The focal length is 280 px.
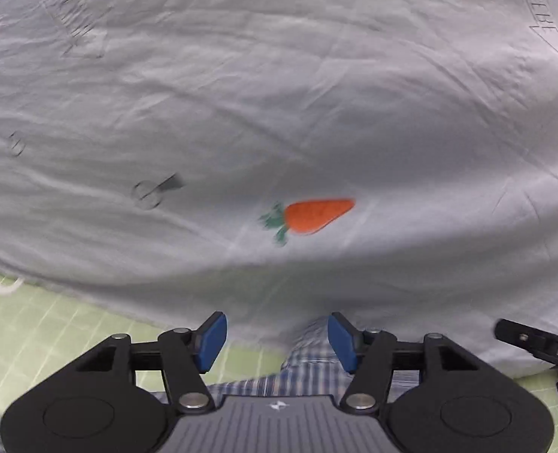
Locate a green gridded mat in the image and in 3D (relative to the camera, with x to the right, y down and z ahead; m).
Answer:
(51,317), at (-0.265, 0.099, 0.232)

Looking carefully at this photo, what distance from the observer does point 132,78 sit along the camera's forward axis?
0.203 meters

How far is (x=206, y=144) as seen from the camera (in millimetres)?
227

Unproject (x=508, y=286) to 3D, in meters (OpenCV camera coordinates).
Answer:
(0.309, 0.073, 0.277)

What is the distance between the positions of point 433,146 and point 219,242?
214mm

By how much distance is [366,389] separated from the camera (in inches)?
2.37

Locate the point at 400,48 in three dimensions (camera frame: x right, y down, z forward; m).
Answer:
(0.095, -0.144, 0.174)

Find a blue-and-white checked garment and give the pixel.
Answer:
(308, 359)

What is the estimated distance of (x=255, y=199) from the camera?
245mm

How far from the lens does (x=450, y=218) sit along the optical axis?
231mm

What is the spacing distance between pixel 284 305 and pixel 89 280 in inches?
9.69

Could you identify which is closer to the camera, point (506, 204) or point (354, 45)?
point (354, 45)

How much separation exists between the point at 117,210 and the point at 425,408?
0.292 meters

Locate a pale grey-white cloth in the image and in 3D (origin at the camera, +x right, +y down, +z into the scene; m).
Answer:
(278, 128), at (-0.001, -0.079, 0.218)

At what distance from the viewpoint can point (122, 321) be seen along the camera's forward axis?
0.269 meters

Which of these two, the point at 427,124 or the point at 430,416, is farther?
the point at 427,124

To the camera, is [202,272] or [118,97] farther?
[202,272]

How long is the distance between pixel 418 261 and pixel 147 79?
0.316 meters

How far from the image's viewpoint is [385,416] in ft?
0.167

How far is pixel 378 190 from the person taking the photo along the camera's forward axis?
23.3 centimetres
